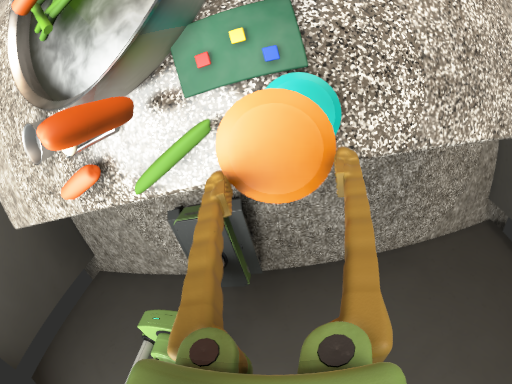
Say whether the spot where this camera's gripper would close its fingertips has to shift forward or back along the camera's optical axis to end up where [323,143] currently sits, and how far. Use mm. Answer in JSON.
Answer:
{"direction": "back", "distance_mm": 24}

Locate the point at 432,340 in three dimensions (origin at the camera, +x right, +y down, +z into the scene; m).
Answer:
(0.966, 0.813, 0.714)

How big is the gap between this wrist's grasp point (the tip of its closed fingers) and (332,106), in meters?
0.191

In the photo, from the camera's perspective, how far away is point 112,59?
285mm

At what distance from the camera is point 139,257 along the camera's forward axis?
1.762m

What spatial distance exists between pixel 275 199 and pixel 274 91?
0.083 meters

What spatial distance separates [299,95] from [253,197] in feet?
0.284

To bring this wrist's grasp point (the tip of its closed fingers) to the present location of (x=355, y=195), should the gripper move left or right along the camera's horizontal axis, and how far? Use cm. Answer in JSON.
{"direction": "right", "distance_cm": 3.1}

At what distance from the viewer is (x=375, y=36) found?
0.793 ft

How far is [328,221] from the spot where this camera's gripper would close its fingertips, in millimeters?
1277

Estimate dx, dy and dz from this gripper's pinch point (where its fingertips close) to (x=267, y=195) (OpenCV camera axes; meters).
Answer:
(-0.011, 0.018, 0.001)

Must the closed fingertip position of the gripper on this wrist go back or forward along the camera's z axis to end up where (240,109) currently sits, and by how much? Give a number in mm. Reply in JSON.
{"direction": "back", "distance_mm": 28}

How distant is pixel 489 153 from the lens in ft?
3.075

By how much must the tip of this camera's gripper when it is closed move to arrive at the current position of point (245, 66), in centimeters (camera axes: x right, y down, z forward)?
(-3.6, -16.9, 11.3)

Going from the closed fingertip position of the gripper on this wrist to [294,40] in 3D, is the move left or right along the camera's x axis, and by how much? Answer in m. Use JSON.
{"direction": "right", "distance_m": 0.035}

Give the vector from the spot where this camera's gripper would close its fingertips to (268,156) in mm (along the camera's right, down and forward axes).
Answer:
(-11, -11, -15)

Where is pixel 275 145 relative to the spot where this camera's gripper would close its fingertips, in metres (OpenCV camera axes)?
(-0.006, -0.018, -0.020)

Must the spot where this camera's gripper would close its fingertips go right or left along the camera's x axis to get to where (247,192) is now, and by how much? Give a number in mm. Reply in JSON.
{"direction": "left", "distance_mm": 27}

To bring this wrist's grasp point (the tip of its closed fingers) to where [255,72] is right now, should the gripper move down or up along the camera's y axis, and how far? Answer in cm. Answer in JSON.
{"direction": "up", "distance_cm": 16.0}

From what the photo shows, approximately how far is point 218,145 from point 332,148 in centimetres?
8.4
